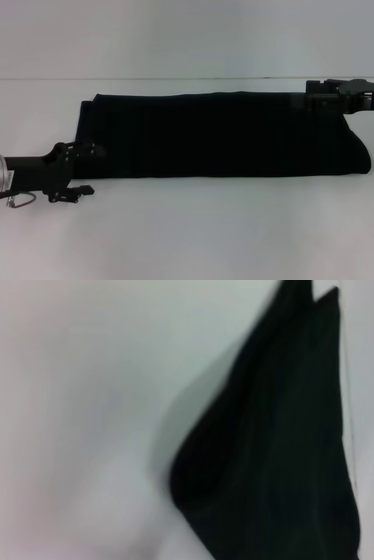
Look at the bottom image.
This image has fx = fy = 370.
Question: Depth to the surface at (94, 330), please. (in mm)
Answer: The camera is 139 millimetres from the surface at (94, 330).

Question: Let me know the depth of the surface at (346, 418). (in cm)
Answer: It's about 46.5 centimetres away.

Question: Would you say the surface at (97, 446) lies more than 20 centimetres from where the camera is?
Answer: no

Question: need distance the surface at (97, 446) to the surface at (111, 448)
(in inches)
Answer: I'd say 0.3 inches.

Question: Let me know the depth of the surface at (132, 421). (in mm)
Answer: About 164 millimetres from the camera.

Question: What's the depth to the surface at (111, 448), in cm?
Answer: Somewhere near 15.9 centimetres.

